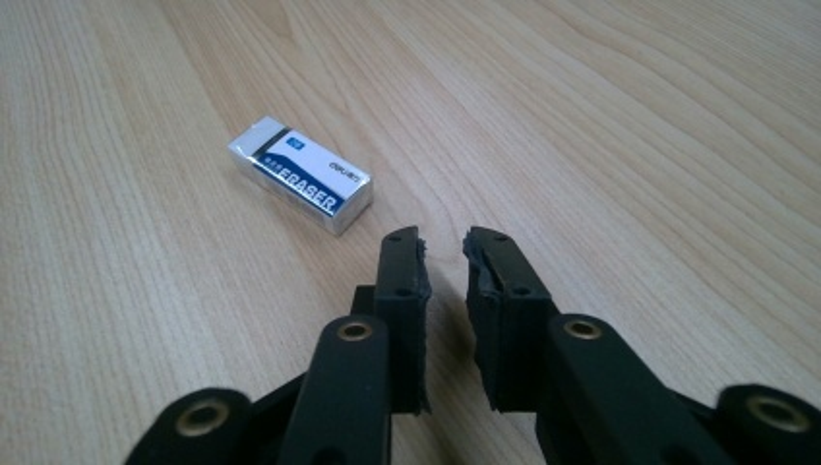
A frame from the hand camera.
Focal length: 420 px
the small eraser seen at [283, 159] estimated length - 4.3 cm
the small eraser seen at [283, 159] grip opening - 1.8 cm
